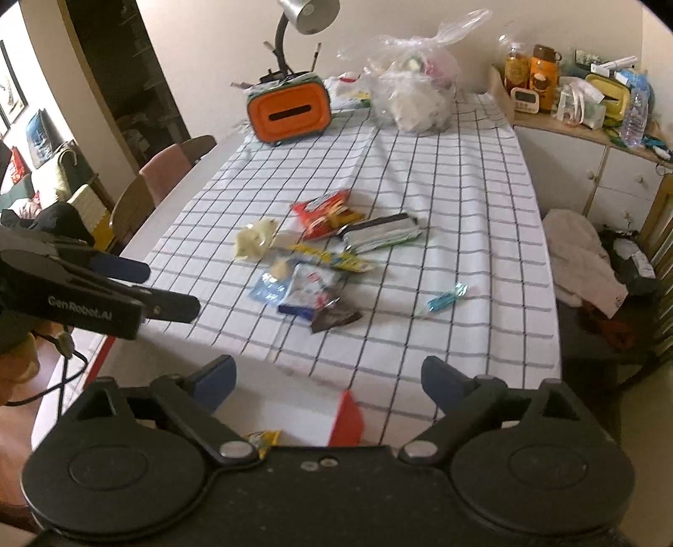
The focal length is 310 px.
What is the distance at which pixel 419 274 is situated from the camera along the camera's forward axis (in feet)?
1.291

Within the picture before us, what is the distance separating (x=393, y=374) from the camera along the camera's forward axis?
0.320 meters

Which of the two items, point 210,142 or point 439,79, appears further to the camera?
point 210,142

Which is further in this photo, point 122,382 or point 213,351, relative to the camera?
point 122,382

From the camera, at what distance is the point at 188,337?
1.319 feet

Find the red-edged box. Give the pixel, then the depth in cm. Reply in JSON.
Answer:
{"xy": [346, 416], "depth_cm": 21.3}

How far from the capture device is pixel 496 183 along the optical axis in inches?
18.88

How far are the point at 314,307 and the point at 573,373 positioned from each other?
630 mm

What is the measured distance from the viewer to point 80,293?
4.49 inches

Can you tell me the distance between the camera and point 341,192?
19.00 inches

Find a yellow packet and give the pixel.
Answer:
(264, 440)

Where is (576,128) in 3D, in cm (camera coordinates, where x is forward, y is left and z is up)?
(53.7, -63.3, 40.2)

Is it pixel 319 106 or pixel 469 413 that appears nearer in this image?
pixel 469 413

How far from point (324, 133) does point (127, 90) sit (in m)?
3.105

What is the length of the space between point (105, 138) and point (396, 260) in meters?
2.282

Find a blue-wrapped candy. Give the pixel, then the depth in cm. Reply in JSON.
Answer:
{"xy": [445, 300], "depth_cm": 35.4}

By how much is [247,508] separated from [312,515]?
0.036 ft

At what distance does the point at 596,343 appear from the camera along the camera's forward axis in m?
0.537

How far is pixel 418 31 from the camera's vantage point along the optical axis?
708 millimetres

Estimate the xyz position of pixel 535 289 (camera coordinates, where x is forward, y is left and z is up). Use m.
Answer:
(0.340, -0.264, -0.005)
